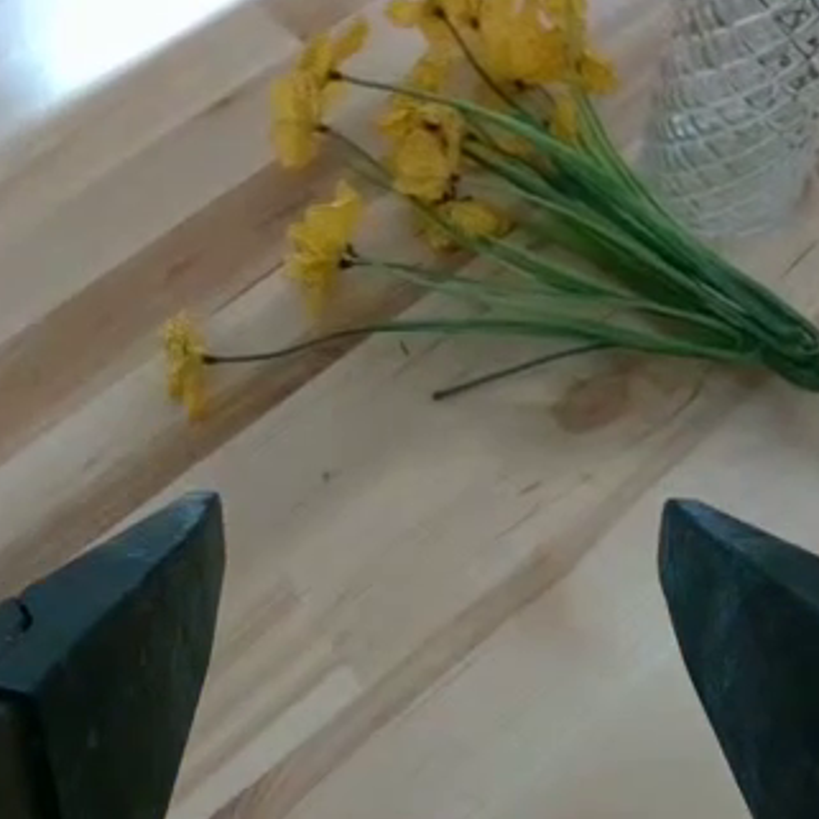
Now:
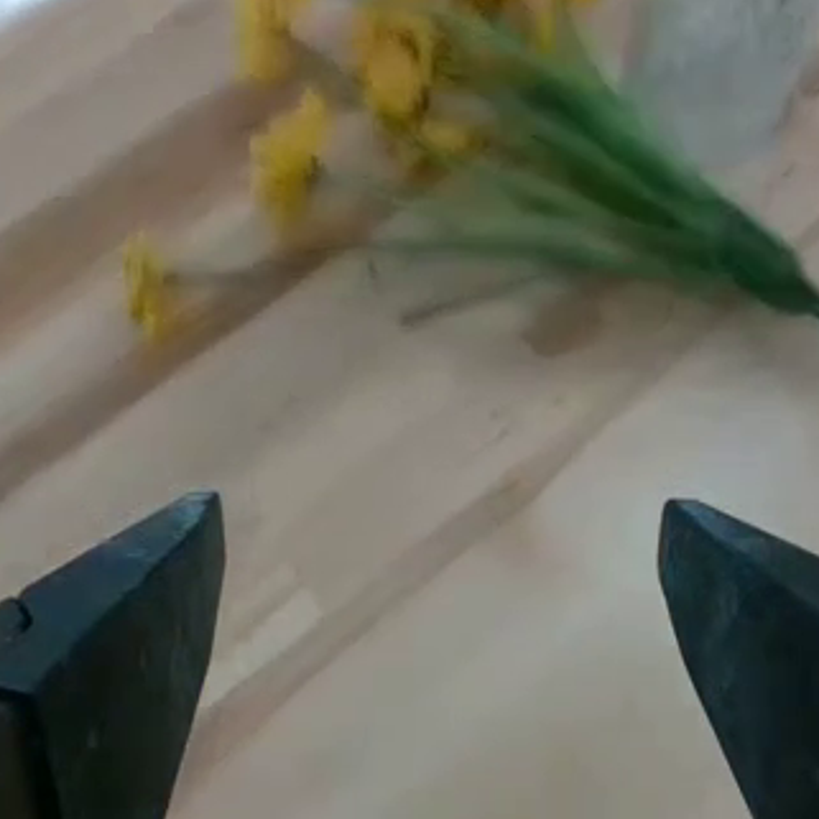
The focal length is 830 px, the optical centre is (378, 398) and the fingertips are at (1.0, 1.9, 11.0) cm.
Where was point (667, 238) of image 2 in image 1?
[692, 315]
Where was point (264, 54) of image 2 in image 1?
[299, 144]
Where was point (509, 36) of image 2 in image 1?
[531, 124]
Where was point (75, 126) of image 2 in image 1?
[118, 212]
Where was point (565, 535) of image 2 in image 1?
[597, 608]
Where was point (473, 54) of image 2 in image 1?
[498, 142]
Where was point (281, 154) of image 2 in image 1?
[316, 240]
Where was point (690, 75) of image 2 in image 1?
[708, 158]
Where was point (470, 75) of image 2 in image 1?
[496, 161]
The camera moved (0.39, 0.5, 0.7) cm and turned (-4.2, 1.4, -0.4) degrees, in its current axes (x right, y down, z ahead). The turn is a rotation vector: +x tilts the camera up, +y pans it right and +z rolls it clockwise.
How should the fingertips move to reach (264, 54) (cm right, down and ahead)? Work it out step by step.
Match in image 1: (299, 144)
Lens distortion: small, but the parallax is too slight for a reliable depth
Depth by eye ≈ 29.7 cm
Right of the camera = (x - centre x) · depth / focal length = (264 - 378) · 29.7 / 830 = -4.1 cm
Down from the camera = (y - centre y) · depth / focal length = (54 - 398) · 29.7 / 830 = -12.3 cm
From the fingertips = (right, down, depth) - fingertips = (-4.1, -12.3, 29.7) - (1.0, 1.9, 11.0) = (-5.1, -14.2, 18.7) cm
Would the fingertips close on that exact spot? no
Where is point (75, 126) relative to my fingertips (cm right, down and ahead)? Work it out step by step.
Match in image 1: (118, 212)
Lens distortion: small, but the parallax is too slight for a reliable depth
Depth by eye ≈ 30.5 cm
Right of the camera ≈ -11.3 cm
Down from the camera ≈ -10.1 cm
From the fingertips = (right, down, depth) - fingertips = (-11.3, -10.1, 30.5) - (1.0, 1.9, 11.0) = (-12.3, -12.0, 19.5) cm
Would the fingertips close on that exact spot? no
